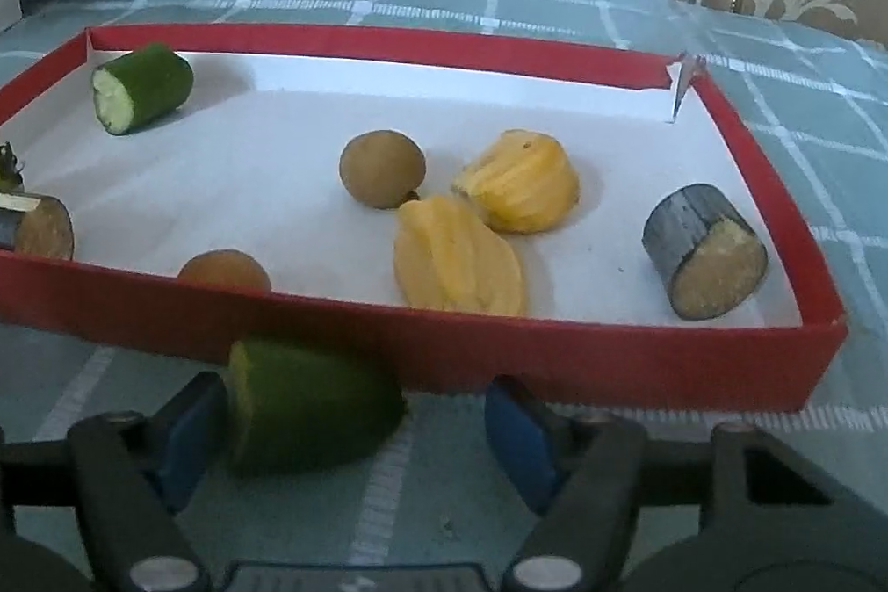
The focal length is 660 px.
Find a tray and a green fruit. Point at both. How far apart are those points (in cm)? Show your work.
Tray: pixel (241, 171), depth ≈ 26.1 cm
Green fruit: pixel (309, 408), depth ≈ 14.0 cm
Gap across the image ≈ 7.2 cm
Depth gap = 26.1 − 14.0 = 12.1 cm
Straight-line distance = √(gap across the image² + depth gap²) = √(7.2² + 12.1²) = 14.1 cm
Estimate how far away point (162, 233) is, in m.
0.23
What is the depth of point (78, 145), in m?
0.28
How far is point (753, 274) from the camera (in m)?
0.18
